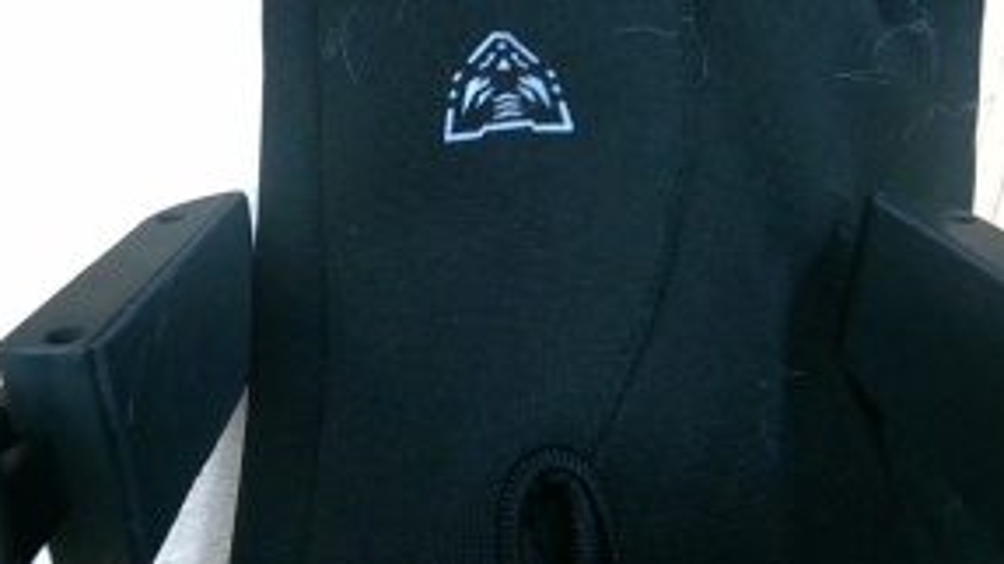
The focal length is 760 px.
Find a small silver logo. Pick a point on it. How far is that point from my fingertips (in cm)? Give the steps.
Where the fingertips would meet: pixel (568, 266), depth ≈ 11.2 cm
Small silver logo: pixel (502, 85), depth ≈ 10.4 cm
Ahead = object depth − fingertip depth = 10.4 − 11.2 = -0.8 cm
Right of the fingertips ≈ -1.0 cm
Down from the fingertips ≈ -2.5 cm
Total distance = √(ahead² + right² + down²) = √((-0.8)² + (-1.0)² + (-2.5)²) = 2.8 cm
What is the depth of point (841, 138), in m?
0.11
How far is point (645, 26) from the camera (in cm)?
10.8
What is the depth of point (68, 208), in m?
0.11
